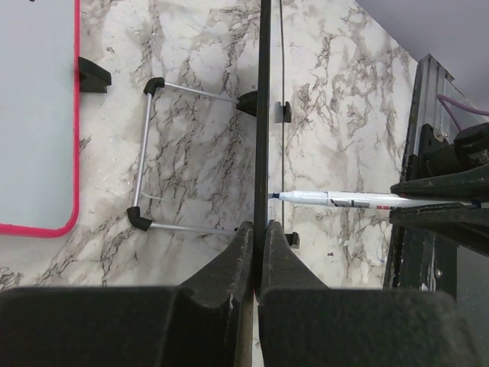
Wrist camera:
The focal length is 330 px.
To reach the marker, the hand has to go right.
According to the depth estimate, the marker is 20.2 cm from the camera.
